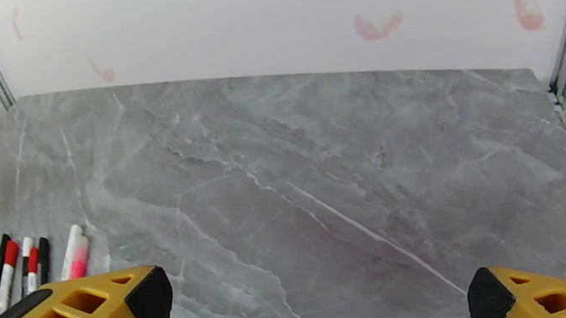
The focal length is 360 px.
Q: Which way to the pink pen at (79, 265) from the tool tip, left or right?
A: Left, no doubt.
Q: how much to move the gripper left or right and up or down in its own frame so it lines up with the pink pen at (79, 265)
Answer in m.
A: Go 0.266 m left and 0.200 m down.
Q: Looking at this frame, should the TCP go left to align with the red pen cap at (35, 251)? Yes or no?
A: Yes.
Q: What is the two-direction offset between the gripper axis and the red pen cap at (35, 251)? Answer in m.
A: It's 0.350 m left and 0.202 m down.
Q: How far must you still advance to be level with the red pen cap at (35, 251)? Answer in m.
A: 0.131 m forward.
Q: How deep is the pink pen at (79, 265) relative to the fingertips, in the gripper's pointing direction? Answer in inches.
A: I'd say 5.1 in.
